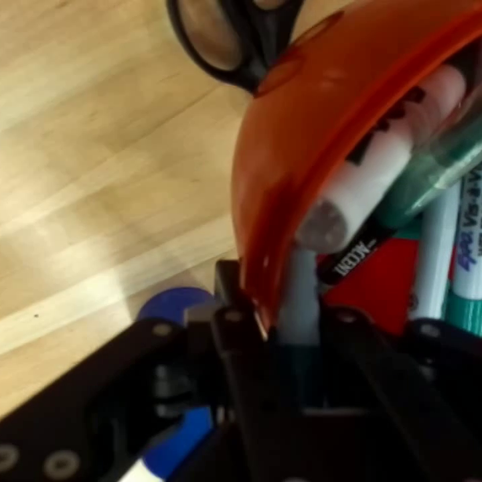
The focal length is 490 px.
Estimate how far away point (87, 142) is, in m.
0.26
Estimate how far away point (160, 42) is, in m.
0.24
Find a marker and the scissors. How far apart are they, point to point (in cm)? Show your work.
Marker: pixel (361, 179), depth ≈ 11.3 cm
Scissors: pixel (263, 25), depth ≈ 23.5 cm
Difference across the image ≈ 8.9 cm
Depth difference = 23.5 - 11.3 = 12.2 cm
Straight-line distance = √(difference across the image² + depth difference²) = √(8.9² + 12.2²) = 15.1 cm
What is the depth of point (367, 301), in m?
0.20
